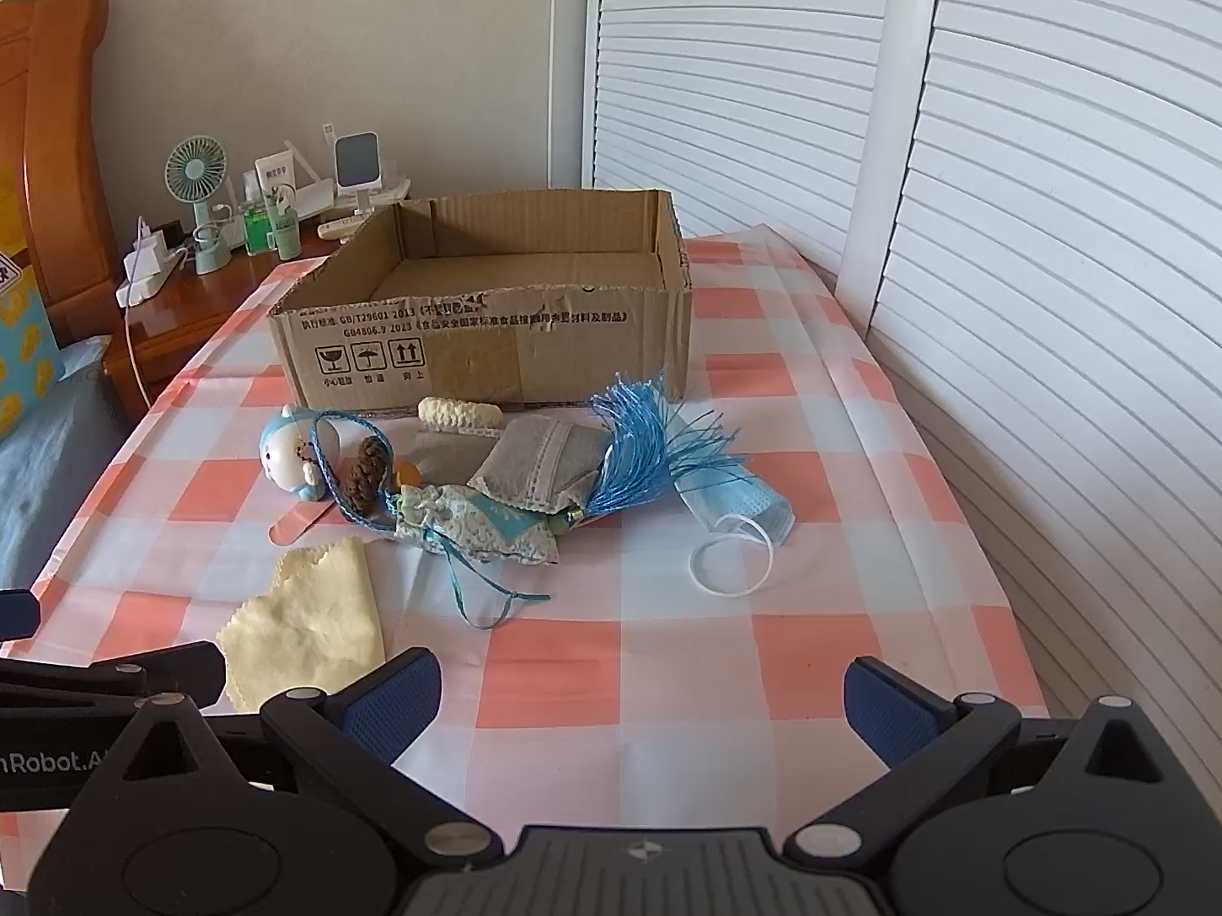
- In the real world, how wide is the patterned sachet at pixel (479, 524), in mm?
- Best guess: 29 mm.
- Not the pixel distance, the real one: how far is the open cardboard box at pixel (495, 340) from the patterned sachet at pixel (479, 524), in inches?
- Estimated: 4.8 in.
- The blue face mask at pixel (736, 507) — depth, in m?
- The depth is 0.285 m.
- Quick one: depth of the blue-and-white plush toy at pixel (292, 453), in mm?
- 281 mm.
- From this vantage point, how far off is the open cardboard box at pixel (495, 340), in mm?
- Maybe 330 mm.
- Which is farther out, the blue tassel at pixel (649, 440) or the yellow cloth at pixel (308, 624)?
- The blue tassel is farther.
